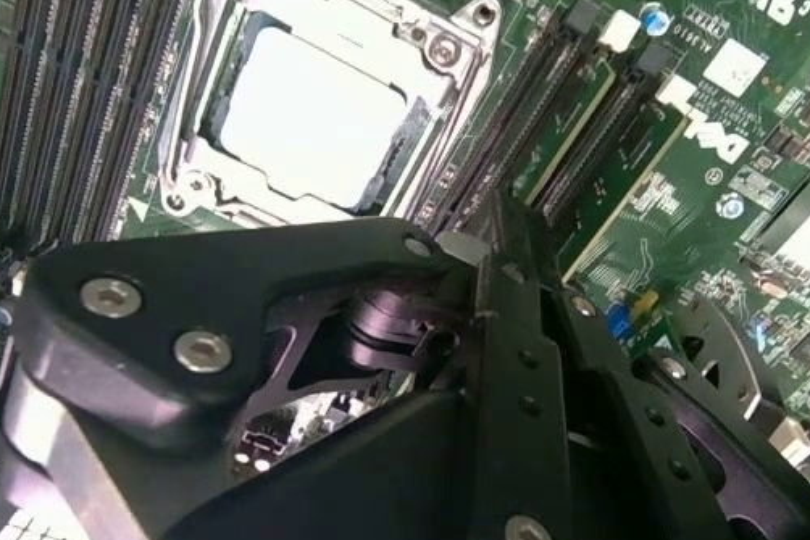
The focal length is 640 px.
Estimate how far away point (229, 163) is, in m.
0.185
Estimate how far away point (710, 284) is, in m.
0.209
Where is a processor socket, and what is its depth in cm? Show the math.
Location: (321, 105)
Edge pixels: (190, 27), (451, 152)
Size in the image = √((451 − 190)² + (152 − 27)²) = 289 px
Actual size ≈ 7.7 cm
Depth = focal length × actual size / size in the image = 640 × 7.7 / 289 = 17.1 cm
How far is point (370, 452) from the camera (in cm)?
7.5
